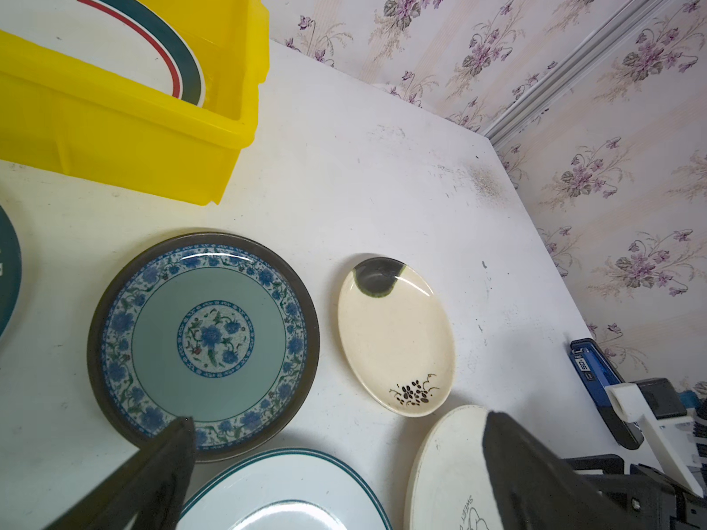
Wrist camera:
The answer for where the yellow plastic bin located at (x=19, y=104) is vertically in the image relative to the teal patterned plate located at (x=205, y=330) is up.
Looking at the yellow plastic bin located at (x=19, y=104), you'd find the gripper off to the right in this shot.
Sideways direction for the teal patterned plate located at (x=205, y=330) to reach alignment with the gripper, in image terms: right.
